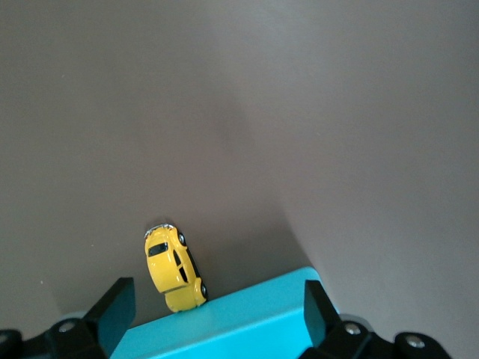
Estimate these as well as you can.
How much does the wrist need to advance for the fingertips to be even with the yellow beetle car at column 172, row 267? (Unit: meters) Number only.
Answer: 0.16
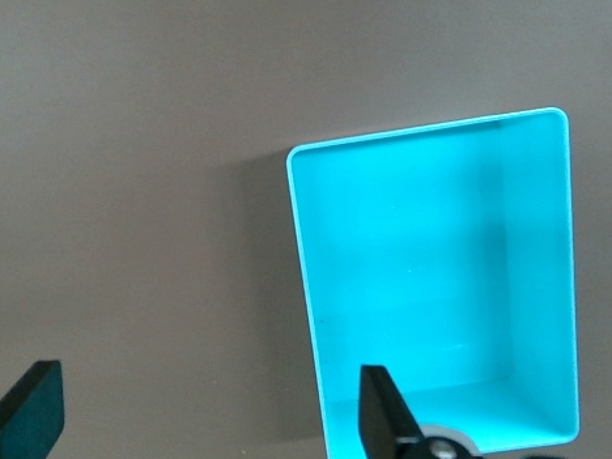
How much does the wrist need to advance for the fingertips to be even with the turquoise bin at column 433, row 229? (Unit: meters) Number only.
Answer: 0.38
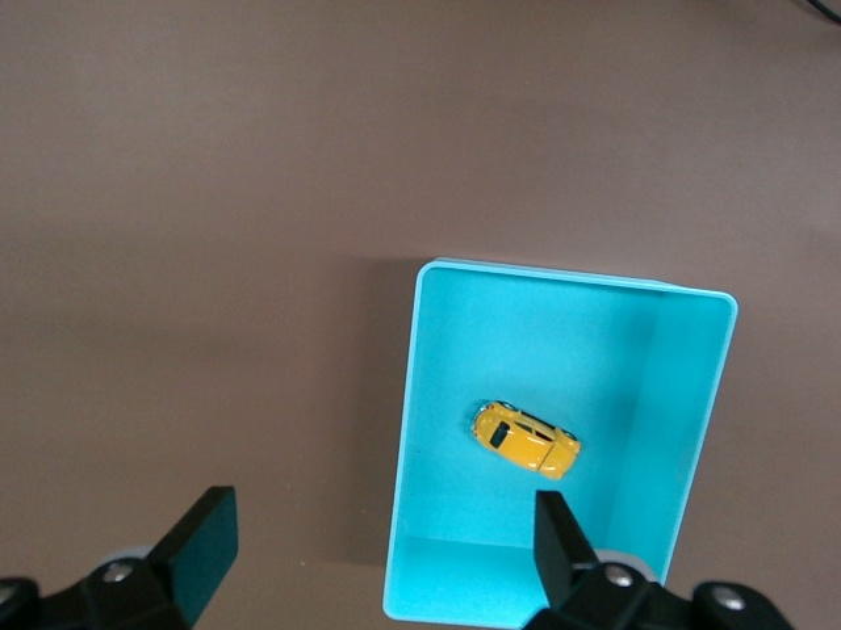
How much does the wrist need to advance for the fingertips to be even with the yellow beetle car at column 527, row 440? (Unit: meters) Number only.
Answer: 0.30
